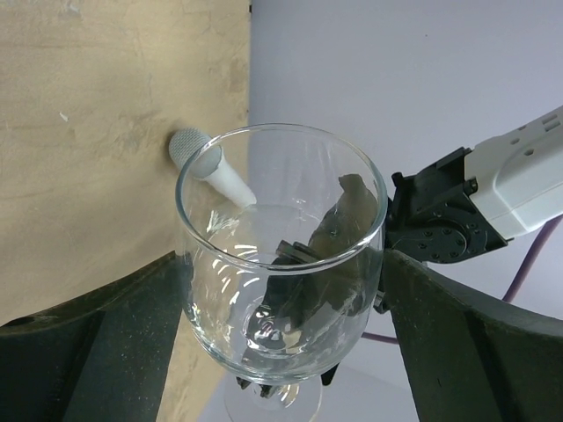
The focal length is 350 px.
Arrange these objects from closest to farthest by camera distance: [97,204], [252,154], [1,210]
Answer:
[252,154] < [1,210] < [97,204]

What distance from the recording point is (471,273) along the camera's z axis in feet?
1.836

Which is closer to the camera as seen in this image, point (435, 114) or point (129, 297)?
point (129, 297)

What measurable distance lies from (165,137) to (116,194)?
0.078 m

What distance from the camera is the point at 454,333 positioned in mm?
82

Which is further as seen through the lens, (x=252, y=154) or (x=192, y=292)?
(x=252, y=154)

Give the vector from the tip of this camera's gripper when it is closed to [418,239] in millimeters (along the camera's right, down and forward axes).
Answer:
(105, 1, 126)

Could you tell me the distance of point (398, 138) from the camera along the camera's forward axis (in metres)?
0.502

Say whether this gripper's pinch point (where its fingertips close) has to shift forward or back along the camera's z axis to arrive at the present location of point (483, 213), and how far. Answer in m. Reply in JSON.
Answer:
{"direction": "forward", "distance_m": 0.091}

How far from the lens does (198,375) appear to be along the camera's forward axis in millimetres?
558

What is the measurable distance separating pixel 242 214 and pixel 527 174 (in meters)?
0.183

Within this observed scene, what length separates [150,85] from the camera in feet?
1.005

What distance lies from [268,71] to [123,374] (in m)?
0.501

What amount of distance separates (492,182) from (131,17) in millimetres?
293

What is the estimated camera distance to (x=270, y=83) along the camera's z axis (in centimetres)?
52.7

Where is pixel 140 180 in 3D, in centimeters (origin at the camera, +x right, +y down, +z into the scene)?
(-13.9, -3.3, 32.3)

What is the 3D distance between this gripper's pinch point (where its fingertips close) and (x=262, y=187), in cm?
3.2

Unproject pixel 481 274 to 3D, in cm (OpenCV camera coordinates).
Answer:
(31.2, 9.4, 55.4)

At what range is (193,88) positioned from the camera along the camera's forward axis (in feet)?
1.198

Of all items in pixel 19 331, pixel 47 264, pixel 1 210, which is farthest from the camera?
pixel 47 264

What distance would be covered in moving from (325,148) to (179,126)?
0.838 feet

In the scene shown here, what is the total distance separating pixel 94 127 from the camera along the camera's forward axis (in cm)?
26.1

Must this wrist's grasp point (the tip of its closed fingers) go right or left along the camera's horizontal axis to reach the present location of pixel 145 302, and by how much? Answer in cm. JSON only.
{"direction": "left", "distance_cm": 4.4}

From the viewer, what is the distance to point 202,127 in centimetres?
39.9

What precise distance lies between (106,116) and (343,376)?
693mm

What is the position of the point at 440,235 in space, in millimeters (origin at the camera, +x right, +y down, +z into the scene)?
(116, 14, 263)
